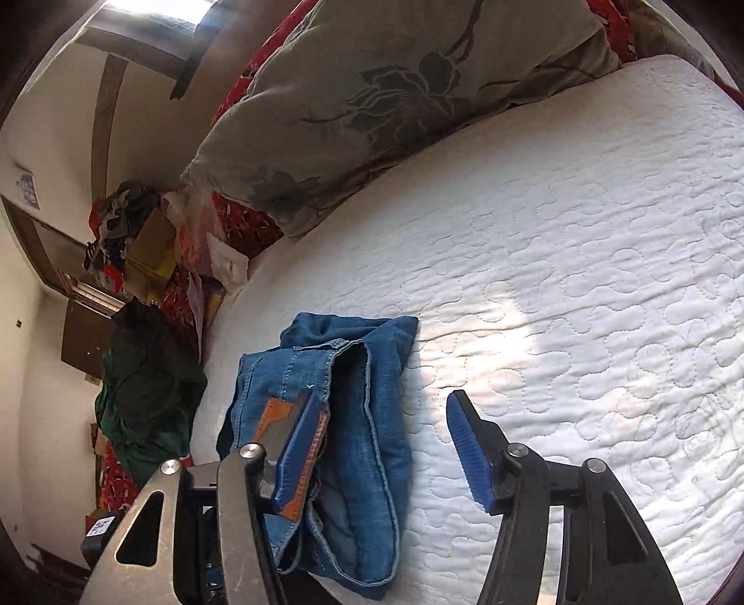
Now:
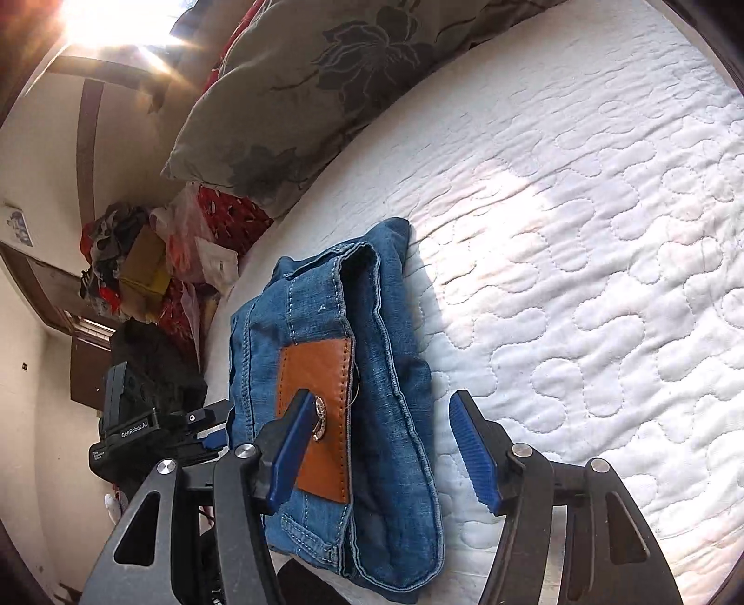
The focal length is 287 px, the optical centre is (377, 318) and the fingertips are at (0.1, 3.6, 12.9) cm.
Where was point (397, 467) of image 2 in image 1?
[370, 508]
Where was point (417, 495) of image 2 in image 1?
[384, 528]
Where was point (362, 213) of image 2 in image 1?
[379, 287]
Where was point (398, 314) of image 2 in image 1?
[387, 408]
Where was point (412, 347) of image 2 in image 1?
[397, 433]
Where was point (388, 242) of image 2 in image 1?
[391, 342]
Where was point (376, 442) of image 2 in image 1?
[355, 492]
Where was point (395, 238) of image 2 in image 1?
[400, 337]
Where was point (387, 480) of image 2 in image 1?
[362, 516]
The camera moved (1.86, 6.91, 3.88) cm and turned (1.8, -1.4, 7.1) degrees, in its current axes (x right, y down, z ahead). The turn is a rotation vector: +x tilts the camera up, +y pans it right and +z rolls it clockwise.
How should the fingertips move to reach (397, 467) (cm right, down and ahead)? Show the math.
In image 1: (370, 508)
Lens distortion: too large to triangulate
Depth by eye ≈ 11.9 cm
Right of the camera ≈ 0.9 cm
Down from the camera ≈ 6.8 cm
From the fingertips = (right, down, depth) - fingertips = (0.9, 6.8, 11.9) - (0.1, 3.6, 12.9) = (0.8, 3.2, -1.0) cm
Would the fingertips close on that exact spot? no
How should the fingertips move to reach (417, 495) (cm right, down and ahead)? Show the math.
In image 1: (384, 528)
Lens distortion: too large to triangulate
Depth by eye ≈ 11.1 cm
Right of the camera ≈ 1.8 cm
Down from the camera ≈ 8.0 cm
From the fingertips = (right, down, depth) - fingertips = (1.8, 8.0, 11.1) - (0.1, 3.6, 12.9) = (1.7, 4.4, -1.8) cm
Would the fingertips close on that exact spot? no
